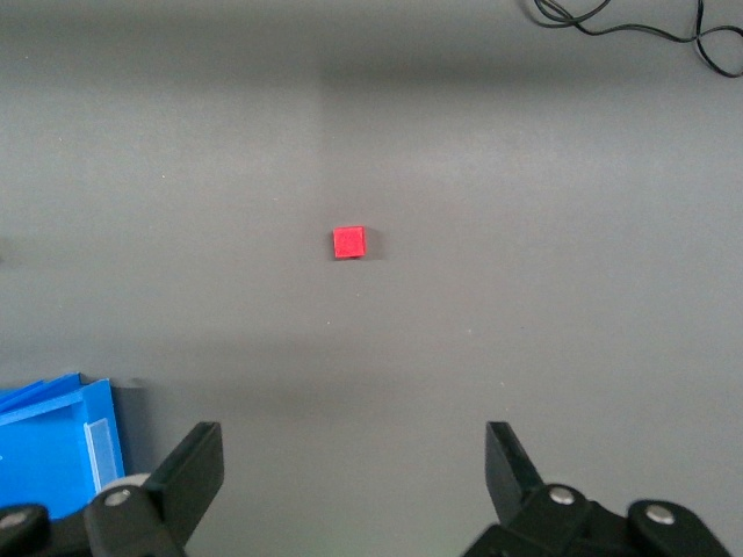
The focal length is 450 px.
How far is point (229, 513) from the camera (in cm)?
65.8
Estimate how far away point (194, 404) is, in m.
0.636
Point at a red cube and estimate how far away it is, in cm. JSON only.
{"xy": [350, 238], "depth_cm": 56.5}
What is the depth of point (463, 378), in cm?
60.8
